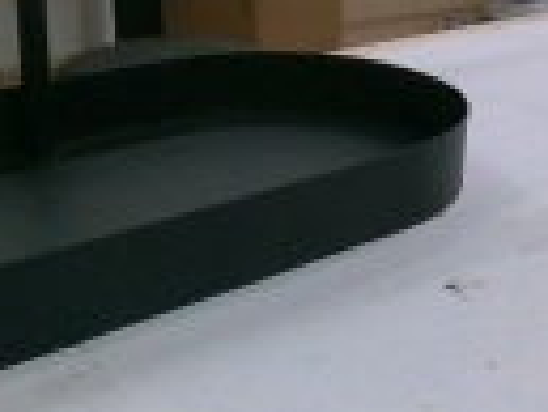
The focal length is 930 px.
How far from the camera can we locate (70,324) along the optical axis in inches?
9.91

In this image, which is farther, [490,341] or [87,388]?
[490,341]

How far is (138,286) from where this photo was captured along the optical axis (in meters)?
0.261

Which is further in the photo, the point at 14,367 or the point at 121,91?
the point at 121,91

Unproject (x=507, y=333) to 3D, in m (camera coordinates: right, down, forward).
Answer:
(0.066, 0.036, 0.262)

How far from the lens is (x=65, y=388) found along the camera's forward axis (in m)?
0.235

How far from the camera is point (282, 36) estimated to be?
2.477 metres

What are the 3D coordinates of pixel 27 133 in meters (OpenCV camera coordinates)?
(-0.104, -0.030, 0.385)

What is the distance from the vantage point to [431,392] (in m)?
0.234

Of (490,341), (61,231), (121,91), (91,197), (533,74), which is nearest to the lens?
(490,341)

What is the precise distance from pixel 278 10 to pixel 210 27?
0.239 m

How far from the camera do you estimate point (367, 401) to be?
232mm

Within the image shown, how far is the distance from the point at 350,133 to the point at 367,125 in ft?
0.037

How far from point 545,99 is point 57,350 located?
0.310 meters

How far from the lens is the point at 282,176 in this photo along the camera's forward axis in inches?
14.68

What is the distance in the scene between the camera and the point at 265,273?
29.1cm

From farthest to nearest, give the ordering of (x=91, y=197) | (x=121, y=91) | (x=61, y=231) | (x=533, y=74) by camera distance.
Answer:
(x=533, y=74) > (x=121, y=91) > (x=91, y=197) > (x=61, y=231)

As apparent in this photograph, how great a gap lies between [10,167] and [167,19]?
244.4cm

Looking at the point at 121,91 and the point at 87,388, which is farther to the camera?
the point at 121,91

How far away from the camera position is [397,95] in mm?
413

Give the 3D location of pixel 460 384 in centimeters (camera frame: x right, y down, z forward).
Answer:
(4.8, 4.6, 23.8)

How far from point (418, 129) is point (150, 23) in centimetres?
247.0

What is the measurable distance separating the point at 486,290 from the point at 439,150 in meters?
0.060
